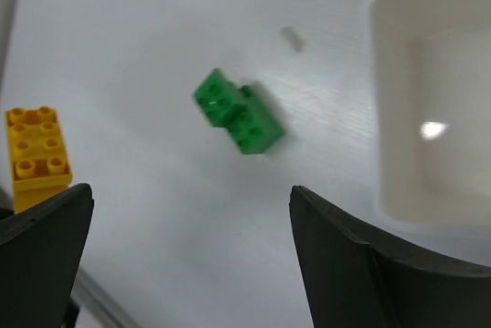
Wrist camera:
How far forward along the gripper's axis does the yellow lego sit relative to the gripper's fingertips? Round it.

Approx. 0.02 m

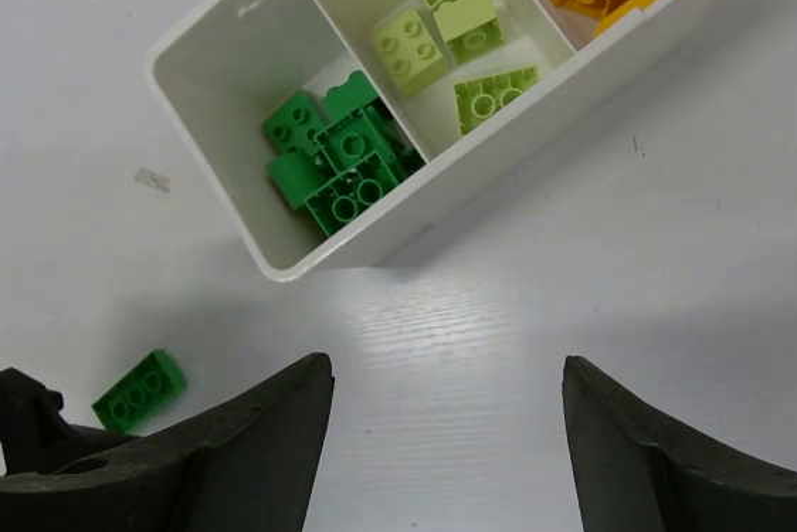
How far forward along the gripper's axis does the white divided tray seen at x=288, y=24 sit relative to the gripper's fingertips? Round it.

Approx. 0.23 m

